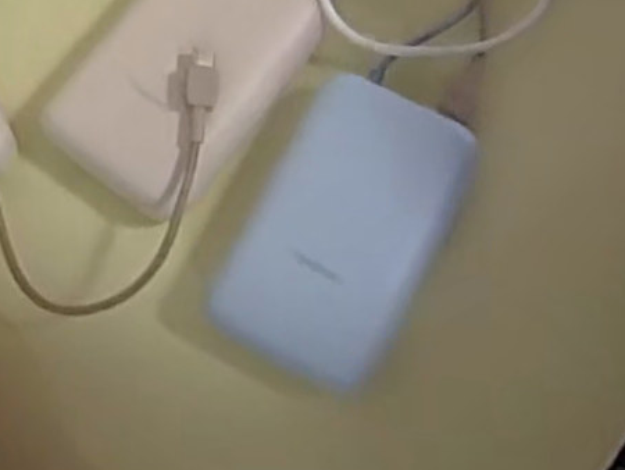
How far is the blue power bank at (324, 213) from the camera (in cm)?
34.8
